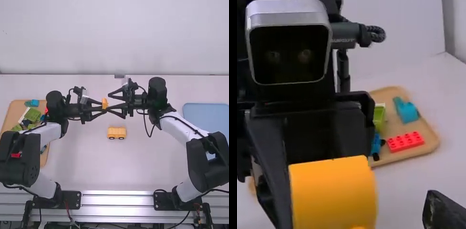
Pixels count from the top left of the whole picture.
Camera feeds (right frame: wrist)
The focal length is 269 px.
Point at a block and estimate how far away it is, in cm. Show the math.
Position in the image: (334, 205)
Edge pixels: (293, 218), (377, 211)
Size in pixels = sqrt((377 - 293)^2 + (218 - 211)^2) = 84 px
Actual size: about 3.1 cm
Distance from the camera = focal length * actual size / size in pixels = 269 * 3.1 / 84 = 9.9 cm
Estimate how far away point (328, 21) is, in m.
0.131
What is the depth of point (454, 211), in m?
0.075
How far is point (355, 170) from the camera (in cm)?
10.0
